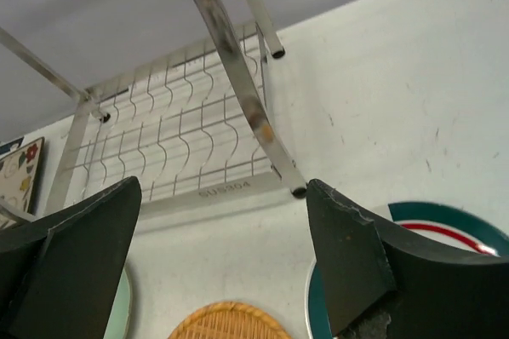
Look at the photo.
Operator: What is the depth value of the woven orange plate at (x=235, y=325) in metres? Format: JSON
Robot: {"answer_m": 0.352}
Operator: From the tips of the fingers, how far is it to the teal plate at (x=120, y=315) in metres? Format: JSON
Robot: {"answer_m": 0.369}
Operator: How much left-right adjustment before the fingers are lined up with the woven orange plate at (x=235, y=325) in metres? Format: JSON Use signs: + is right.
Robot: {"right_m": 0.005}
